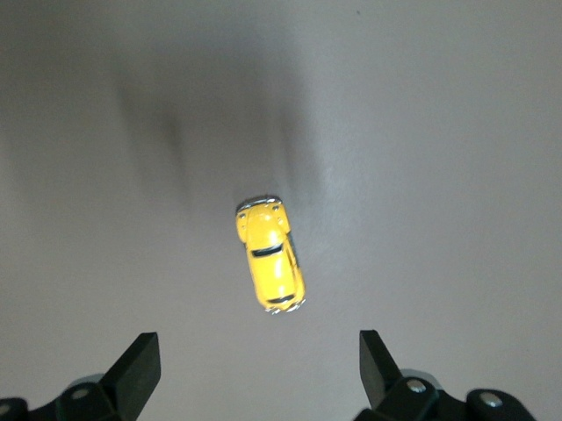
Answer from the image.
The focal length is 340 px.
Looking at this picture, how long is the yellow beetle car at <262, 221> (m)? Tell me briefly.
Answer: 0.107 m, roughly.
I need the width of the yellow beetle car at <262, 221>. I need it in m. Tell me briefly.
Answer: 0.041 m
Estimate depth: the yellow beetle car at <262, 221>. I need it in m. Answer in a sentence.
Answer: I'd estimate 0.284 m.
